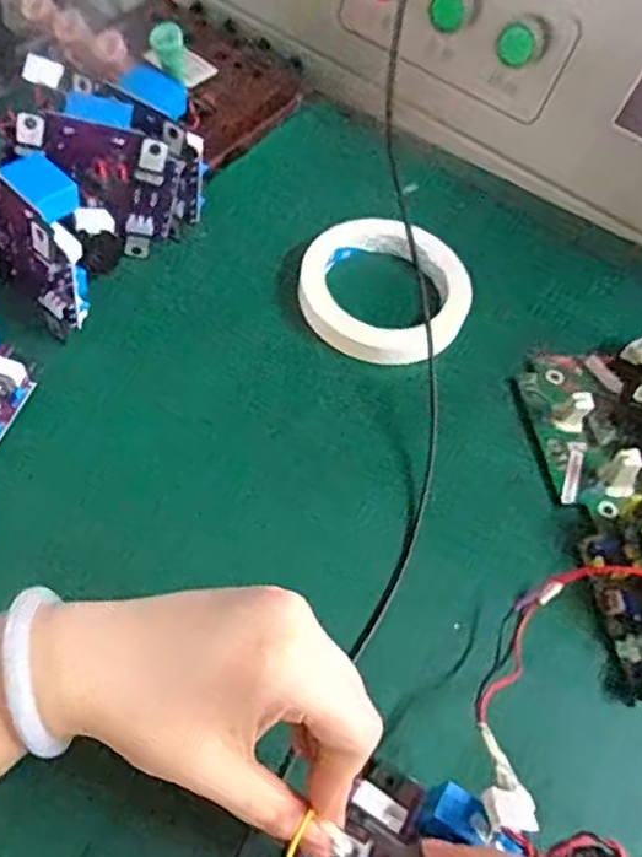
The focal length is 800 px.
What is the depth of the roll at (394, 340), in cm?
48.5
